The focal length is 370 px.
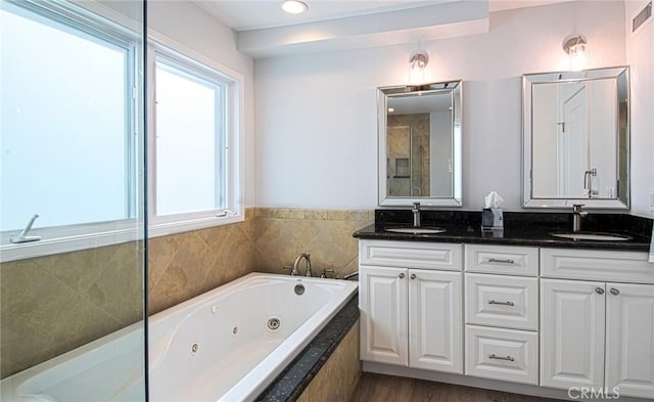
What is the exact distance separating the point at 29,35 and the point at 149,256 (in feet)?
3.75

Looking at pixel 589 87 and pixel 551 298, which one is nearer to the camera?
pixel 551 298

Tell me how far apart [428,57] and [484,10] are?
464 mm

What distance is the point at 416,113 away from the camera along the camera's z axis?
105 inches

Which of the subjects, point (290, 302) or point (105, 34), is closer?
point (105, 34)

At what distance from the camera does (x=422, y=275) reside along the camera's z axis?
2.18 meters

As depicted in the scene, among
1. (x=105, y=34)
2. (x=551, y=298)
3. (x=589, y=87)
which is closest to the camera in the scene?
(x=105, y=34)

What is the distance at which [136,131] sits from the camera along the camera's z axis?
151 cm

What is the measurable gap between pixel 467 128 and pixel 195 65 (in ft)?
6.22

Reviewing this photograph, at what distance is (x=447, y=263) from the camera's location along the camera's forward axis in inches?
84.0

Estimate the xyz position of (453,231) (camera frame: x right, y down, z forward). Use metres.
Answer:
(0.80, 0.19, 2.32)

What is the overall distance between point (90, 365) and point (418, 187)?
2.14 metres

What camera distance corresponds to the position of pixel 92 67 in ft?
5.18

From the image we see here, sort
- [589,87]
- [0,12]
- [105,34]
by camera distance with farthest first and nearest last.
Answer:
[589,87]
[105,34]
[0,12]

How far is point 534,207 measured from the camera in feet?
8.00

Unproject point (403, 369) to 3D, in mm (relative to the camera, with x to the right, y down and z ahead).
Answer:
(483, 1069, 2324)

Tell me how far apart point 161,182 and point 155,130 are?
31cm

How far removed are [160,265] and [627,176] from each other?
9.39ft

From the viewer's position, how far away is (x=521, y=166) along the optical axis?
8.11 feet

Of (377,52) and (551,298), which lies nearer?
(551,298)

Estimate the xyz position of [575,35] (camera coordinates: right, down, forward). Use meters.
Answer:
(1.60, -1.07, 2.36)

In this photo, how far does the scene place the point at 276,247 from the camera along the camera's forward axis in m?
3.01

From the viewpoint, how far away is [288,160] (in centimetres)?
298
